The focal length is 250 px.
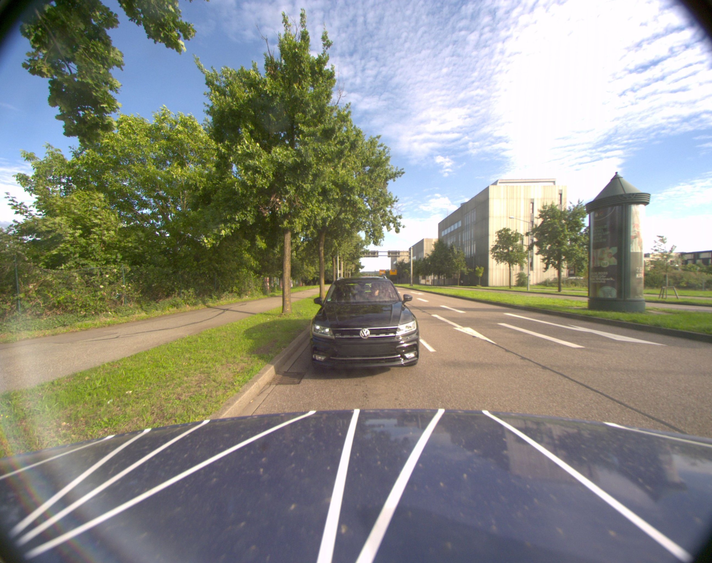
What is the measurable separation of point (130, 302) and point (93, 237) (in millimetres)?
3291

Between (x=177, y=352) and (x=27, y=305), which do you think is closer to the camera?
(x=177, y=352)

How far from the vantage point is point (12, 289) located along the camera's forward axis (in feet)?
19.2

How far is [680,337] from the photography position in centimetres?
589

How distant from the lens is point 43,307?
6620 mm

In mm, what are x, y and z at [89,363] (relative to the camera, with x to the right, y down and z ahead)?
(-5085, 1503, 4755)

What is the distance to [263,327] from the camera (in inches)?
332

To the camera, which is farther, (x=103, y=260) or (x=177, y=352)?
(x=103, y=260)

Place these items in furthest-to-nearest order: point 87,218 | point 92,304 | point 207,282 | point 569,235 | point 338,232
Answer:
point 569,235
point 338,232
point 207,282
point 87,218
point 92,304

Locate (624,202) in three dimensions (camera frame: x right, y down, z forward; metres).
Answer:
(9.64, -2.95, 9.02)

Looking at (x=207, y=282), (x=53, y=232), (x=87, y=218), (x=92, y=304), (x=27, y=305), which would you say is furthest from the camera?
(x=207, y=282)

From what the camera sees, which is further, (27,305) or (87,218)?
(87,218)

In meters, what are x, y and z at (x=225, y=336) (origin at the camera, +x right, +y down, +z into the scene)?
(-3.77, 1.48, 7.17)

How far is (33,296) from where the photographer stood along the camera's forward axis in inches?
249

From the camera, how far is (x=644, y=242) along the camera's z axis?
919 centimetres

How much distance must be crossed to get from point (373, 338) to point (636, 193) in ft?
39.7

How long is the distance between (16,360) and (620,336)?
13598 mm

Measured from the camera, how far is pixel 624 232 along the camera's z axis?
909 cm

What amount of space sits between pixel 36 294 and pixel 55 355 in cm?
250

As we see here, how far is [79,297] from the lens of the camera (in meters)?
7.99

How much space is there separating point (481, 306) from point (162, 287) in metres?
15.6

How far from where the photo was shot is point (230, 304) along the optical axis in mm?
14674

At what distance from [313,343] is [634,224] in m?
12.3
